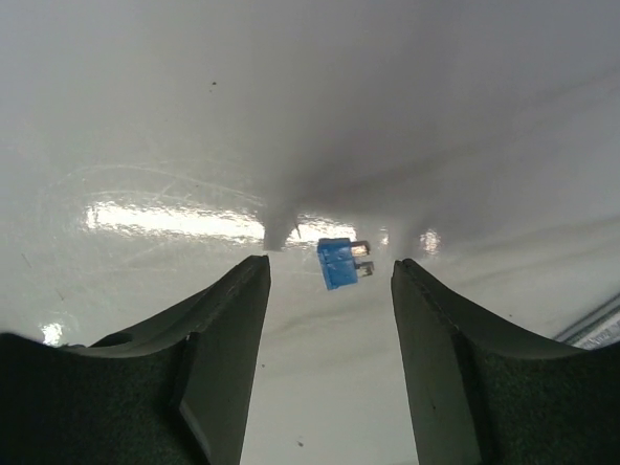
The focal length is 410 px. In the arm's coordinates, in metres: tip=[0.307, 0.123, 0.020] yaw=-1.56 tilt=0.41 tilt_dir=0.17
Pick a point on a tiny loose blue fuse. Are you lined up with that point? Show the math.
Tiny loose blue fuse: at (340, 262)
Where the gripper would land: (324, 254)
Gap right in the image: about 0.006 m
Gap up in the image: about -0.003 m
Image right, in the arm's axes = (cos(yaw), sin(yaw)) = (cos(-1.56), sin(-1.56)) = (0.011, -1.000)
Image up, in the arm's axes = (-sin(yaw), cos(yaw)) = (1.000, 0.011)
Move = gap right * image right + gap up * image up = 0.006 * (0.011, -1.000) + (-0.003) * (1.000, 0.011) = (-0.003, -0.006) m
Target = tip + move = (0.307, 0.123) + (-0.003, -0.006) = (0.304, 0.117) m
Length of the move = sqrt((-0.003)^2 + (-0.006)^2) = 0.007 m
Lined up (within 0.02 m)? 0.007 < 0.02, so yes
